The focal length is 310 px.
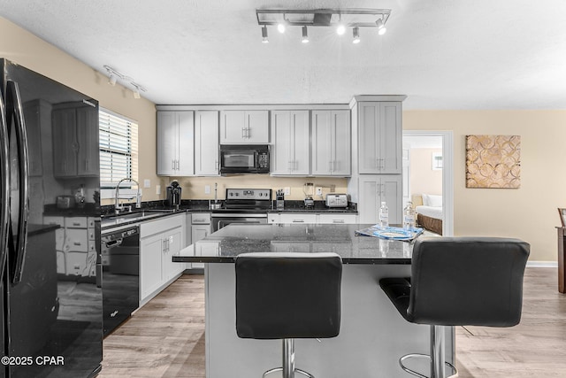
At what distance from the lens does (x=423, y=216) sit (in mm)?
7918

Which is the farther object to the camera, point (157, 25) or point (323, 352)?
point (157, 25)

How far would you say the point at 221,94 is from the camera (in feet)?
13.3

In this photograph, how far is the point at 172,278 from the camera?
381 centimetres

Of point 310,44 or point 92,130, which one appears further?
point 310,44

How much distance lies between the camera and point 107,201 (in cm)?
340

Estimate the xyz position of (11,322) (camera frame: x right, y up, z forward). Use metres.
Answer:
(-1.20, -0.59, 1.38)

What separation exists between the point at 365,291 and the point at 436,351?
430mm

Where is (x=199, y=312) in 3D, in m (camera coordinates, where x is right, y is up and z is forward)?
(-0.82, -1.20, 3.03)

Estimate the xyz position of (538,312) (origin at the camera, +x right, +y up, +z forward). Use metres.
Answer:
(2.51, -1.21, 3.04)

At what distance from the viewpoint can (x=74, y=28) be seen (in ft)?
7.72

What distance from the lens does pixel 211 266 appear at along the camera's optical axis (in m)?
1.71

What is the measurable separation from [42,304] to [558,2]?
3488 millimetres

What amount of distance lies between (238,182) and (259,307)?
379 cm

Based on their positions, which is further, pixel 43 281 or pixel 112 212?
pixel 112 212

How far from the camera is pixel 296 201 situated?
490cm

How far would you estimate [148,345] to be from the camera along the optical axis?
2.40 m

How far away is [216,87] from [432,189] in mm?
7543

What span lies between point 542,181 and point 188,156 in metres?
5.46

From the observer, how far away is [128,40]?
8.29ft

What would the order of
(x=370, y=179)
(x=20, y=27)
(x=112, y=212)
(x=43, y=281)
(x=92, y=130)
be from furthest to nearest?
1. (x=370, y=179)
2. (x=112, y=212)
3. (x=20, y=27)
4. (x=92, y=130)
5. (x=43, y=281)

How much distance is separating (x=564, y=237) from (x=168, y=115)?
5262 millimetres

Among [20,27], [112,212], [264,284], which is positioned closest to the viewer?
[264,284]
